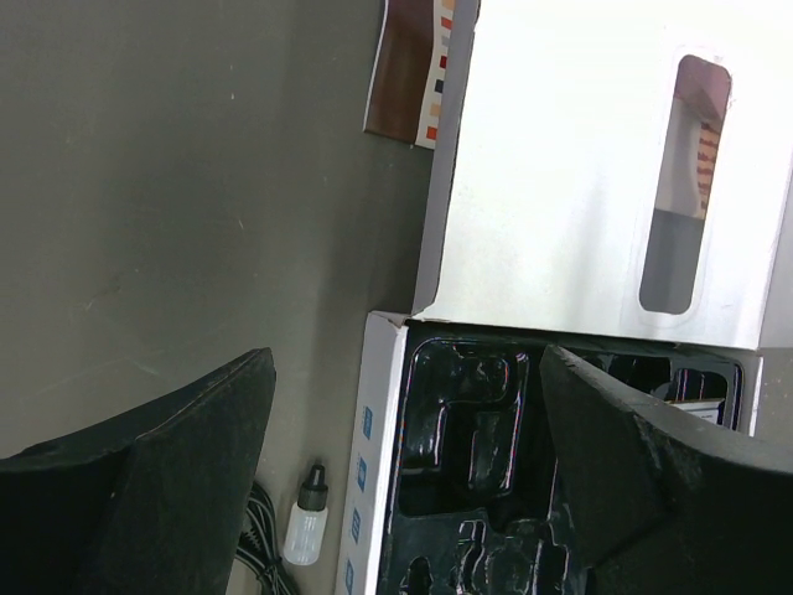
What is the position of the small white bottle expressed in the camera frame? Axes: x right, y down, z forward. Answer in inches.
(-2.1, 4.7, 10.7)
